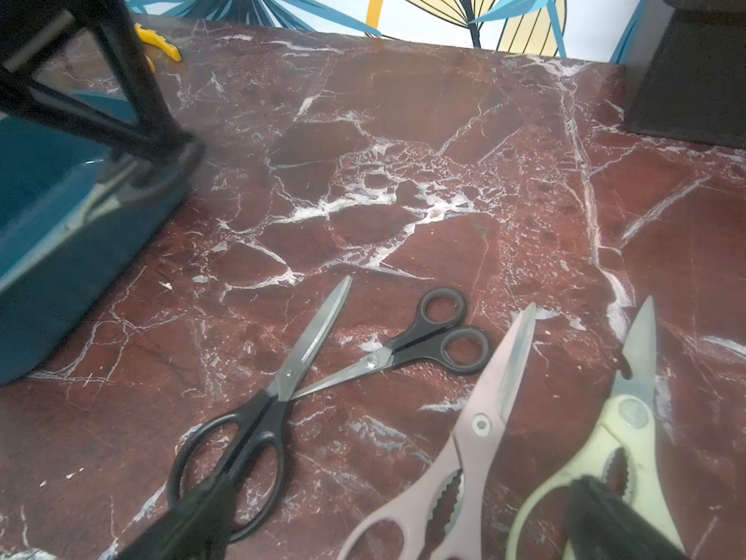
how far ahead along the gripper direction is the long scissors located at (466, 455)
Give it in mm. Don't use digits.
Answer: seventy-seven millimetres
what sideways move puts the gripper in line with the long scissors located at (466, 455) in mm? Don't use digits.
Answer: thirty-eight millimetres to the right
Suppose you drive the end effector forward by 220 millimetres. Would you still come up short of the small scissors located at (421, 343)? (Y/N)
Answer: N
